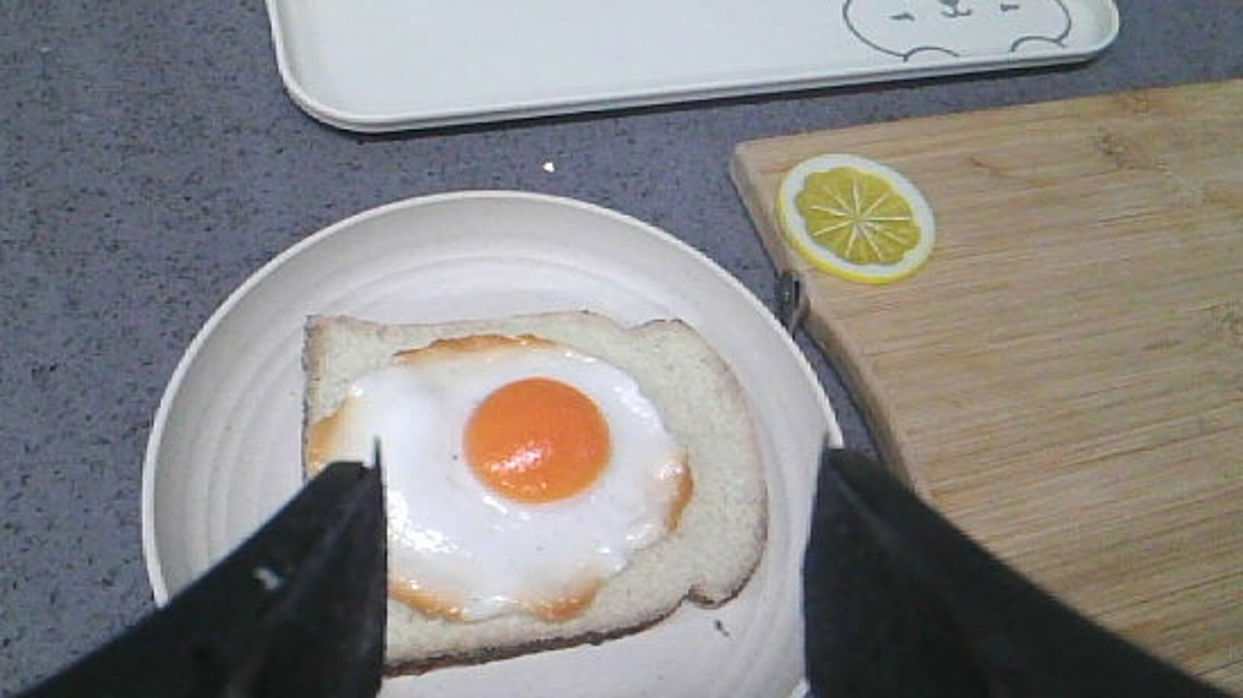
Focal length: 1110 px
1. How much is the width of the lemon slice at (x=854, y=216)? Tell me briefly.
Close to 0.058 metres.
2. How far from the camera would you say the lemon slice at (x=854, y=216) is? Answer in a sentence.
It's 0.398 metres away.
